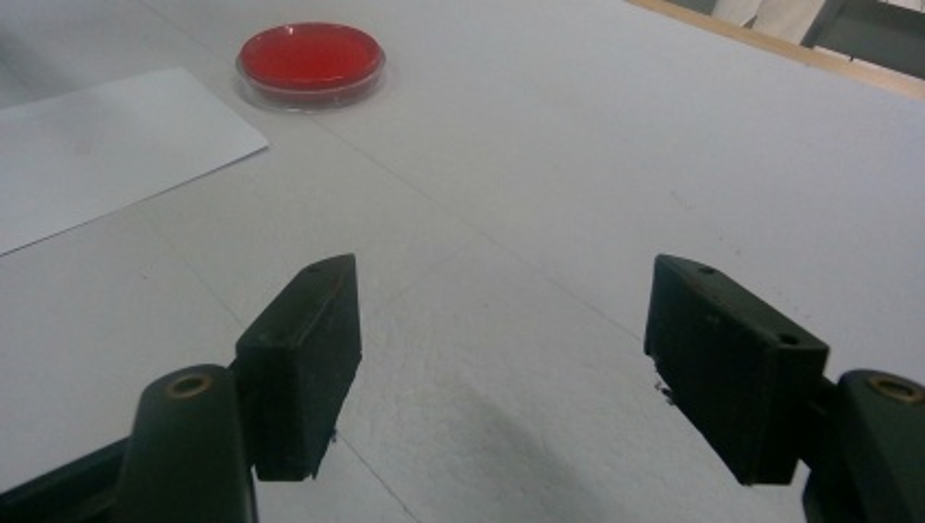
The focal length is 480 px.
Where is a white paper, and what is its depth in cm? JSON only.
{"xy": [107, 144], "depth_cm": 21.7}
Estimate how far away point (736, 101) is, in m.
0.286
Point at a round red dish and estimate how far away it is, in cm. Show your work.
Position in the image: (310, 62)
Opposite edges: (238, 63), (382, 63)
Apparent size = 382 - 238 = 144 px
Actual size: about 7.5 cm
Distance = focal length * actual size / apparent size = 480 * 7.5 / 144 = 25.0 cm
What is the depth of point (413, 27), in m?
0.328
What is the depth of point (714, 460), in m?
0.137
